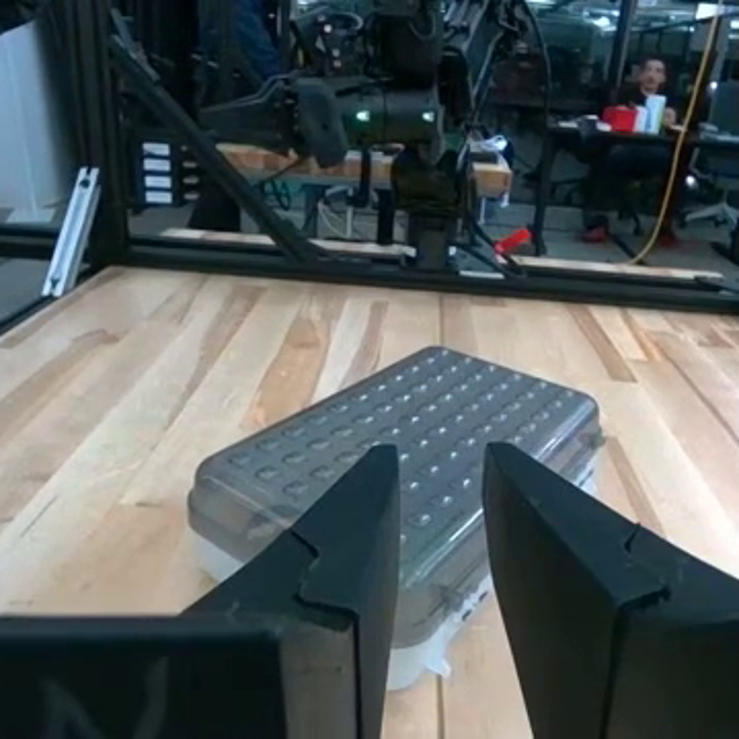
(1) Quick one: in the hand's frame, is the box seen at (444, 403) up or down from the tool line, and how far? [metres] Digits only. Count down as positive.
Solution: 0.093
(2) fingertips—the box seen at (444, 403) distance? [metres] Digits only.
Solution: 0.267
